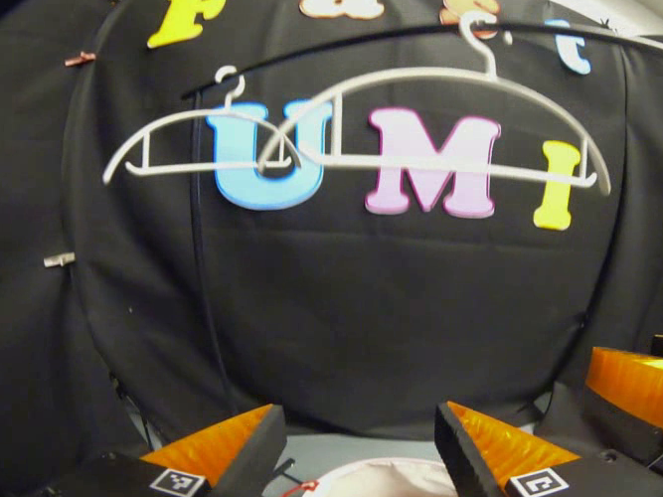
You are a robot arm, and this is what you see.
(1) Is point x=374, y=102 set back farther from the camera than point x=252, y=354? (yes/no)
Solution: No.
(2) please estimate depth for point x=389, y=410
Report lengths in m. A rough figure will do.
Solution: 0.93
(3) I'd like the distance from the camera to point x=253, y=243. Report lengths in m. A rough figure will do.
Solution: 0.76
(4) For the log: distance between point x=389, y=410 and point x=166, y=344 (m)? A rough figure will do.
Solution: 0.77
